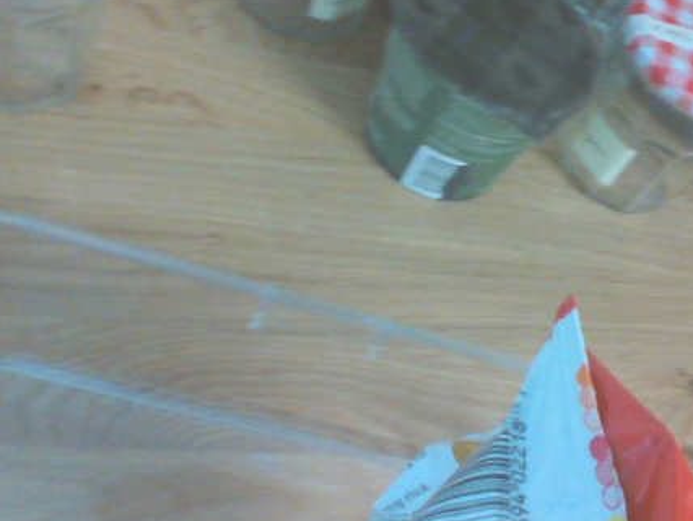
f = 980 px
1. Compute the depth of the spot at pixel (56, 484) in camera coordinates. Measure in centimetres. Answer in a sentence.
Looking through the camera, the spot at pixel (56, 484) is about 30.4 centimetres away.
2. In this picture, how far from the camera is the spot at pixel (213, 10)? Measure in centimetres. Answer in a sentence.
Looking through the camera, the spot at pixel (213, 10) is about 40.6 centimetres away.
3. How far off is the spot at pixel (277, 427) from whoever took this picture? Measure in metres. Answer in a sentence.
The depth of the spot at pixel (277, 427) is 0.336 metres.
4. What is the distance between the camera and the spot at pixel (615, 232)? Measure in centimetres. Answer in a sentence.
From the viewpoint of this photo, the spot at pixel (615, 232) is 42.9 centimetres away.
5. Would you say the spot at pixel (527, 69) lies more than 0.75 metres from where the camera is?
nope
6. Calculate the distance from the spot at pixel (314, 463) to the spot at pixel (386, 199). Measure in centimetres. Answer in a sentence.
As the crow flies, the spot at pixel (314, 463) to the spot at pixel (386, 199) is 11.1 centimetres.
